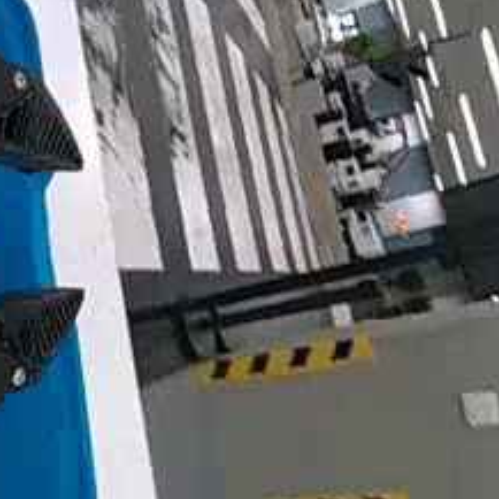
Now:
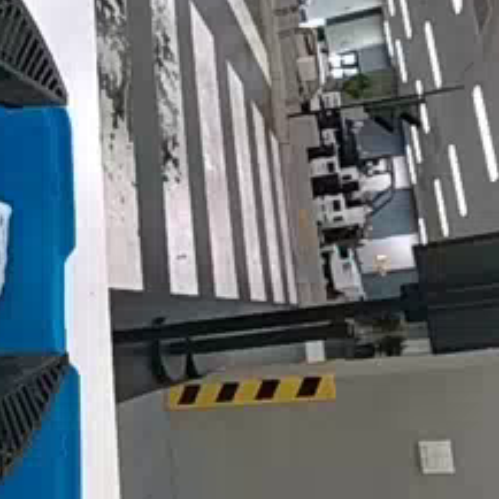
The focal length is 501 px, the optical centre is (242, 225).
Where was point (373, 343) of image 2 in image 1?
[400, 305]
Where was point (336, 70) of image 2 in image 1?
[337, 32]
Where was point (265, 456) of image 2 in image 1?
[304, 424]
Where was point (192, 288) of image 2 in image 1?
[212, 264]
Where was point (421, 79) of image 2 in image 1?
[425, 29]
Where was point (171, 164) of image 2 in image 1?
[178, 139]
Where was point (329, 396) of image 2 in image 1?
[366, 358]
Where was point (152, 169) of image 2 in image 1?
[160, 144]
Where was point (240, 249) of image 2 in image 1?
[257, 222]
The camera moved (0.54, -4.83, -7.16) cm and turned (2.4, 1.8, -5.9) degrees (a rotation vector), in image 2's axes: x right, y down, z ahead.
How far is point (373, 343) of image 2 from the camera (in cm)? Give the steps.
Match in image 1: (400, 305)
Lens distortion: small
Corrected for the turn = (400, 305) rotated by (-2.4, -1.8, 5.9) degrees = (374, 341)
Parallax in y = 341 − 343 = -2 px, too small to triangulate
Depth by eye ≈ 1334.8 cm
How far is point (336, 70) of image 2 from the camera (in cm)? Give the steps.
Match in image 1: (337, 32)
Lens distortion: small
Corrected for the turn = (337, 32) rotated by (-2.4, -1.8, 5.9) degrees = (337, 66)
Parallax in y = 66 − 70 = -4 px, too small to triangulate
Depth by eye ≈ 758.1 cm
